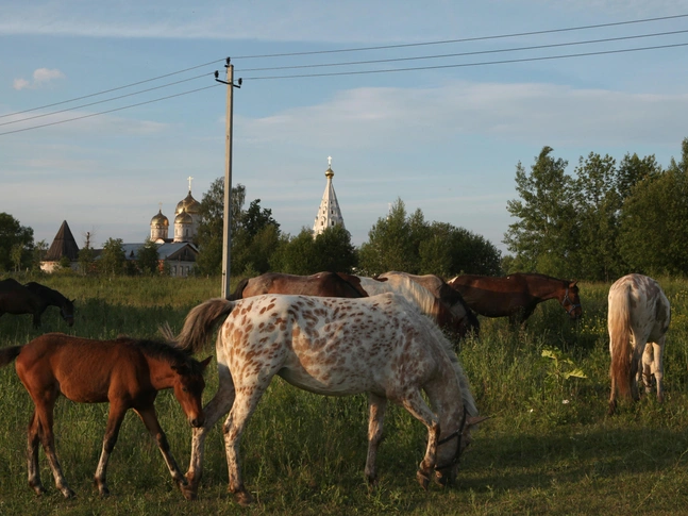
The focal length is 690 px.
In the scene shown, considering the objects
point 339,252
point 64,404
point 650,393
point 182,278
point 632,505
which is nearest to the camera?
point 632,505

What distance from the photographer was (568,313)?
14.4m

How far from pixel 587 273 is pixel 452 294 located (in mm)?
43182

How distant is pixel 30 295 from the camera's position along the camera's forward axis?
52.9 feet

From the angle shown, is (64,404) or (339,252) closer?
(64,404)

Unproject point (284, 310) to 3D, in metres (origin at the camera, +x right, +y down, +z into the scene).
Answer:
(-0.49, 0.43, 5.61)

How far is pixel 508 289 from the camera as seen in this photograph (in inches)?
560

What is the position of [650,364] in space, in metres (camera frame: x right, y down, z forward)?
(4.16, 1.45, 9.42)

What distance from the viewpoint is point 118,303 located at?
2054cm

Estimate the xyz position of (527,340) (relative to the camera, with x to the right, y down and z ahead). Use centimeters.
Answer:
(311, 140, 1167)

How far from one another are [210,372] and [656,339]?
19.7ft

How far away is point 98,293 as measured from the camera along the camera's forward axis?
25.5m

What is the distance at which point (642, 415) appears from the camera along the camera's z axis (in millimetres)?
7930

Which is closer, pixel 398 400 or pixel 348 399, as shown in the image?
pixel 398 400

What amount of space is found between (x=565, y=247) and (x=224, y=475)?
2083 inches

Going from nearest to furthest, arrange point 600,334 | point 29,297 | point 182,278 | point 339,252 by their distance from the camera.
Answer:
1. point 600,334
2. point 29,297
3. point 182,278
4. point 339,252

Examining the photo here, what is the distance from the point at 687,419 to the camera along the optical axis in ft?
25.5

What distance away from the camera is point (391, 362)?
18.6ft

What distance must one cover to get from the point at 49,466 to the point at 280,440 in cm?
199

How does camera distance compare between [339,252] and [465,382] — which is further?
[339,252]

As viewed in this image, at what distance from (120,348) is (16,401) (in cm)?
315

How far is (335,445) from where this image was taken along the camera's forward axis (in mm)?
6289

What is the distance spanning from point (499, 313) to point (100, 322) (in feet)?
31.2
